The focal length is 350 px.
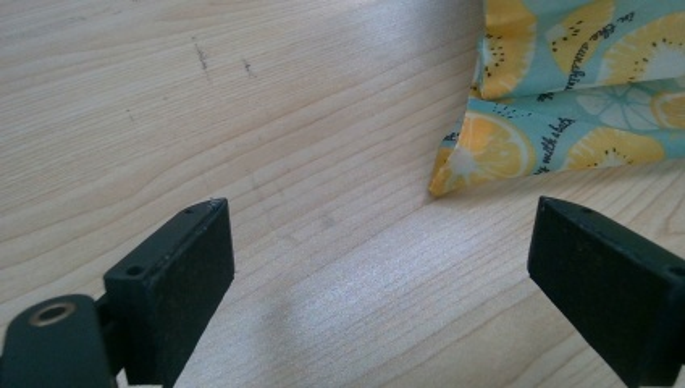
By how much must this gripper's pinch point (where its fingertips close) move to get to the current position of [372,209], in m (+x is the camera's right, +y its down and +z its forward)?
(0.003, -0.001, 0.033)

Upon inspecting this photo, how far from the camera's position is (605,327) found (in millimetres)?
72

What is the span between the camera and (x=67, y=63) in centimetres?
19.3

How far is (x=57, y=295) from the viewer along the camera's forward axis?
13.3cm

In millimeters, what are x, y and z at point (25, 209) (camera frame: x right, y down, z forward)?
(-137, 6, 151)

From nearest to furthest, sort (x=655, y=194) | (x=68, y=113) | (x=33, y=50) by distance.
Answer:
1. (x=655, y=194)
2. (x=68, y=113)
3. (x=33, y=50)

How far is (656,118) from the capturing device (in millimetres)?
151

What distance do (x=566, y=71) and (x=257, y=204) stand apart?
0.146 m

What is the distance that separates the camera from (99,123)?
0.172 m

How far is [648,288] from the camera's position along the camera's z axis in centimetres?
6.2

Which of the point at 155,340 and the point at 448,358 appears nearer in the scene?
the point at 155,340

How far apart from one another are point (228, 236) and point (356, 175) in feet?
0.240

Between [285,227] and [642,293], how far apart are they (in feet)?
0.368

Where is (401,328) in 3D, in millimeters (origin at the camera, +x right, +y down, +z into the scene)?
(21, 47, 123)

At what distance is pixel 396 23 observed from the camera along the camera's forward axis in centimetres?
20.1

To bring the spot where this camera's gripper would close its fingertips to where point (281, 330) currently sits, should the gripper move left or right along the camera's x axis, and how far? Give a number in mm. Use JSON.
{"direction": "left", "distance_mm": 31}

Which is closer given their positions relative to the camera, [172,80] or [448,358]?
[448,358]

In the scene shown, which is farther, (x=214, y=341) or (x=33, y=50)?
(x=33, y=50)

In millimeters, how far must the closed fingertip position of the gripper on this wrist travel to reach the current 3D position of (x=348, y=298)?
35

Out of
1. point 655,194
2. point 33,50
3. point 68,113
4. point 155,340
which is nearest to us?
point 155,340

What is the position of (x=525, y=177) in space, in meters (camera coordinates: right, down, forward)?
(0.079, -0.008, 0.151)

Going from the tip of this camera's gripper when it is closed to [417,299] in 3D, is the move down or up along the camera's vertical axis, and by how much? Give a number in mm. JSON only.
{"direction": "down", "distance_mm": 31}

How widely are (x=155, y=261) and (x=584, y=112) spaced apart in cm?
17.1

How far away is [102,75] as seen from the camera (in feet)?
0.617

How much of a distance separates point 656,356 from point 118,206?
0.178 meters

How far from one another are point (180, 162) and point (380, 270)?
0.103 meters

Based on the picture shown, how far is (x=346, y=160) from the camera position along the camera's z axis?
0.519 feet
